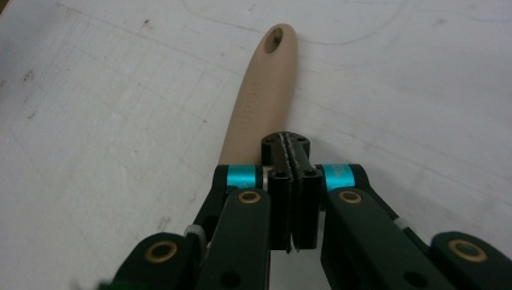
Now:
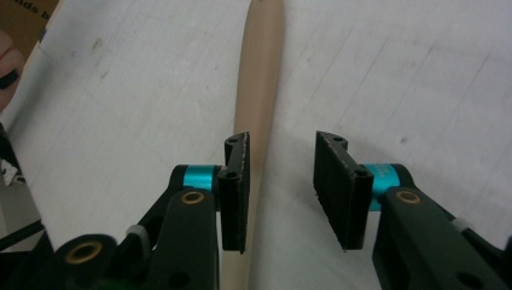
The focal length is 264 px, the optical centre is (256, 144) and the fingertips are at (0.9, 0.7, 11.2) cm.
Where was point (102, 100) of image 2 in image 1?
[26, 147]
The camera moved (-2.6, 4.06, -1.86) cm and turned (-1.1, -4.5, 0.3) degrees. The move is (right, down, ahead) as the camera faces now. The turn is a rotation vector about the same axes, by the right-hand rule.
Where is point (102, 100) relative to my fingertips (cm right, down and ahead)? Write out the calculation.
Same point in image 1: (26, 147)
Lens distortion: small
Without the rotation = (26, 147) rotated by (1.1, 4.5, -0.3) degrees = (60, 143)
Disparity in y = 143 - 100 = 43 px
Pixels from centre = 143 - 144 = -1 px
Depth = (focal length * move down - pixels from centre * move ahead) / disparity = (264 * 4.06 - (-1) * (-1.86)) / 43 = (1071.84 - 1.86) / 43 = 1069.98 / 43 = 24.9 cm
Right of the camera ~ -14.7 cm
Down from the camera ~ -4.1 cm
Offset = (right, down, depth) - fingertips = (-14.7, -4.1, 24.9) - (0.9, 0.7, 11.2) = (-15.6, -4.8, 13.7) cm
Would closing now pinch that exact spot? no
